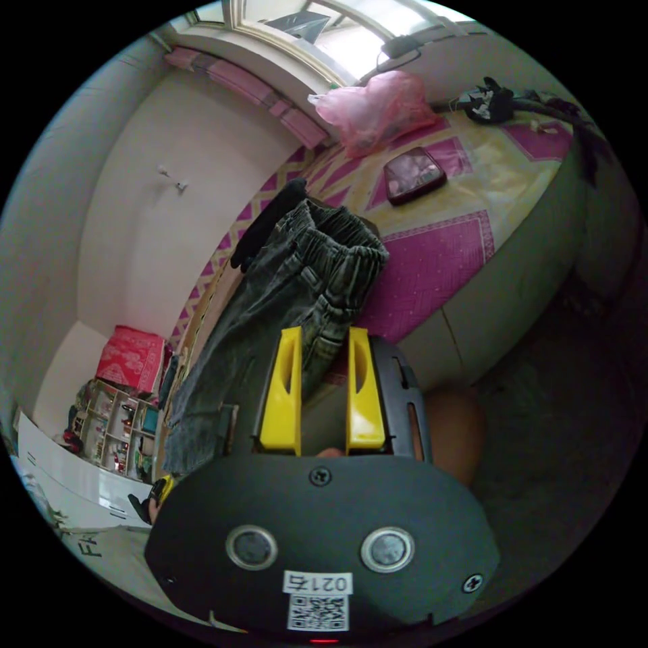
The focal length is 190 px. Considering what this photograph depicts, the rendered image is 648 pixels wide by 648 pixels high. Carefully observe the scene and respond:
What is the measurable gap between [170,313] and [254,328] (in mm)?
2939

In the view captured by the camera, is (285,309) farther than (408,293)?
Yes

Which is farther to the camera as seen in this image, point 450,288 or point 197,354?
point 197,354

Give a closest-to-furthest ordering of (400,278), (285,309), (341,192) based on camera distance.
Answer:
(400,278), (285,309), (341,192)

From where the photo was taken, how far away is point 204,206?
1.635m

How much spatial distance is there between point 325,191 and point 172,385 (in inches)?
50.75

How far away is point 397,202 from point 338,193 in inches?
12.37

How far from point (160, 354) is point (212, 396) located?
9.897 feet

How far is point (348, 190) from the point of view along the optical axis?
1.497ft

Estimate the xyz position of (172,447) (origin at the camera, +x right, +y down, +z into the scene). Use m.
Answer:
(-0.740, 0.568, 0.624)

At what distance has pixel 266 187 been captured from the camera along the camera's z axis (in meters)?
1.701

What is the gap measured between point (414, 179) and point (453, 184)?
72 millimetres

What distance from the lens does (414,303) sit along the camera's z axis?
18.6 centimetres

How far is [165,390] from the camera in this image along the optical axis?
90.2cm

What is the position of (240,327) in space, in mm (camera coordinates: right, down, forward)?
(-185, -4, 384)

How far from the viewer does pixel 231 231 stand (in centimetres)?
189.8

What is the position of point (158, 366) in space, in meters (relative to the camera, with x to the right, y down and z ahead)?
(-2.607, 0.585, 2.230)

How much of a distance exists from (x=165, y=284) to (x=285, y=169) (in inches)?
83.85

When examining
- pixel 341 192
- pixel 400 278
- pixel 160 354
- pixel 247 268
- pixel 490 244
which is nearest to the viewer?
pixel 490 244

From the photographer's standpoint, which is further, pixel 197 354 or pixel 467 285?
pixel 197 354

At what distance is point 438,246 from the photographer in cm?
19.0

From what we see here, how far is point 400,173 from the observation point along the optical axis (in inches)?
11.24

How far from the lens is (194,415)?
1.683 ft
